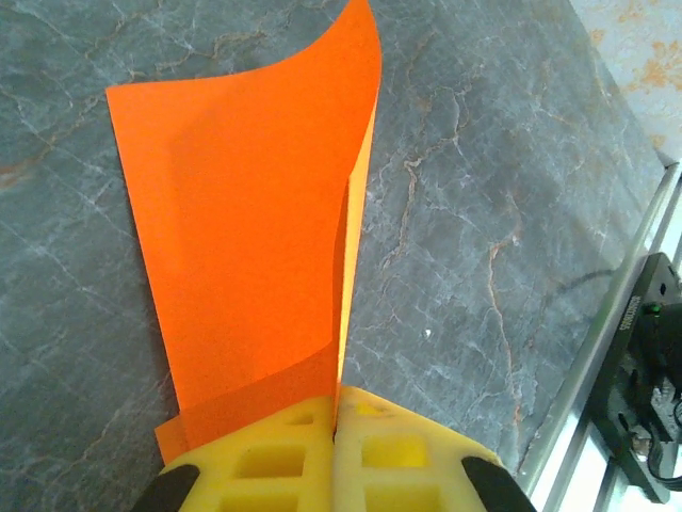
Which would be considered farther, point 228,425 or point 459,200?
point 459,200

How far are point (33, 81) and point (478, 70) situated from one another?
0.25 m

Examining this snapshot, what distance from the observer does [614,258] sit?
312 mm

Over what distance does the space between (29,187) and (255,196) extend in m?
0.06

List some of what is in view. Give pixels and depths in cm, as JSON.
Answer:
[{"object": "orange paper", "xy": [245, 235], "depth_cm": 12.2}]

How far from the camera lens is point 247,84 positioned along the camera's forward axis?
0.14 meters

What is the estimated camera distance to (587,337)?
0.26 m

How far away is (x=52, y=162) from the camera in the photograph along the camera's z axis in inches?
4.60

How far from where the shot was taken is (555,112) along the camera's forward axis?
33.1cm

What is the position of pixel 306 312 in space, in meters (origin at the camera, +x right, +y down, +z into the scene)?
(-0.009, 0.016, 0.123)

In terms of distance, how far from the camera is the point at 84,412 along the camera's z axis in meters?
0.10

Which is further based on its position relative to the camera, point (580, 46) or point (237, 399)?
point (580, 46)

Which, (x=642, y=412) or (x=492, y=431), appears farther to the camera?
(x=642, y=412)

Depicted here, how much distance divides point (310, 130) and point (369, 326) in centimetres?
7.6

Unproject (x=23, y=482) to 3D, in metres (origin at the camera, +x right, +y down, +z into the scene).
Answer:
(-0.071, 0.051, 0.094)

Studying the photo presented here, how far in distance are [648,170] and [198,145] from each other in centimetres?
47.2

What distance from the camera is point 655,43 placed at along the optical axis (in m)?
0.45

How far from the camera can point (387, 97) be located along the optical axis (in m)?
0.21
